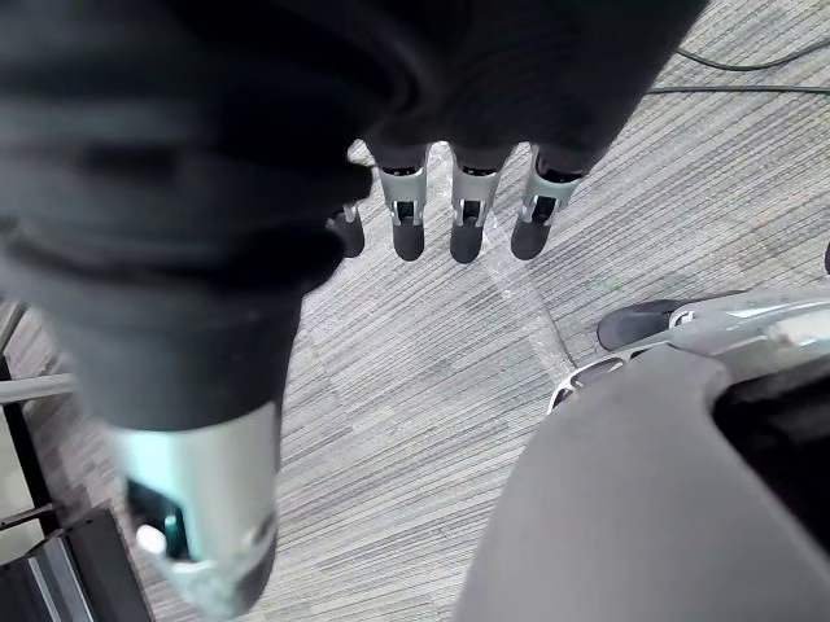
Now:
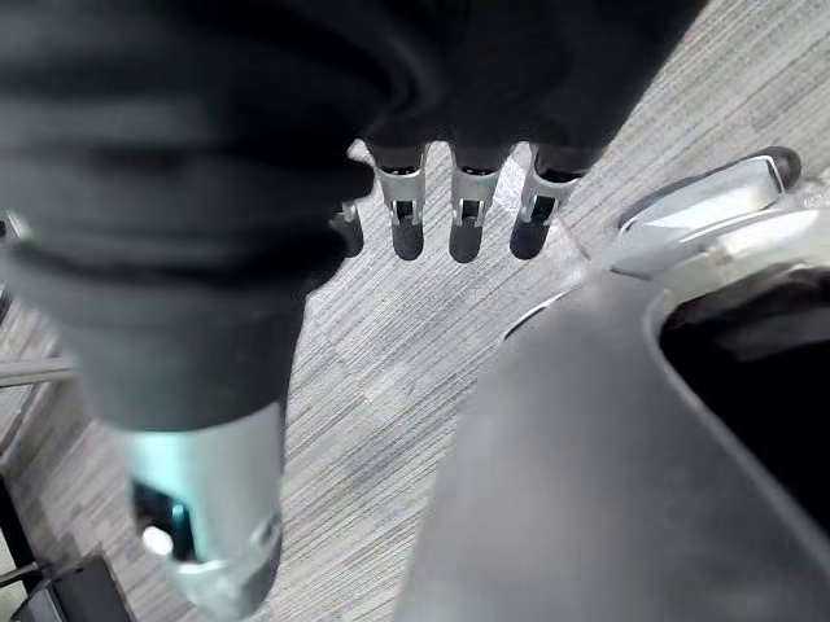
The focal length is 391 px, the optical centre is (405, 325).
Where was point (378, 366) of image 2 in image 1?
[367, 405]
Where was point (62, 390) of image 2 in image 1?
hidden
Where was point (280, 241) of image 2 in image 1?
on the gripper
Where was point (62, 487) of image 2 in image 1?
[80, 446]
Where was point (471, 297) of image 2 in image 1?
[459, 365]
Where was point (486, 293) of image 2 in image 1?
[473, 365]
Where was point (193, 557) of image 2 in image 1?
on the gripper
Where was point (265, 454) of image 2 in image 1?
on the gripper
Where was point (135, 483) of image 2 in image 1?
on the gripper
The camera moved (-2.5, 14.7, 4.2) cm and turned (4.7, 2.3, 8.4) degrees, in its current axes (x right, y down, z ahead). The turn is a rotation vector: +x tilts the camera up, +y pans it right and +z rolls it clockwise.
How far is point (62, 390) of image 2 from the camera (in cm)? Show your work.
In image 1: hidden, so can't triangulate
Depth ~ 92.5 cm
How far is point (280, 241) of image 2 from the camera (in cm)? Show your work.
In image 1: it moves with the camera, so can't triangulate
Depth ~ 5.7 cm
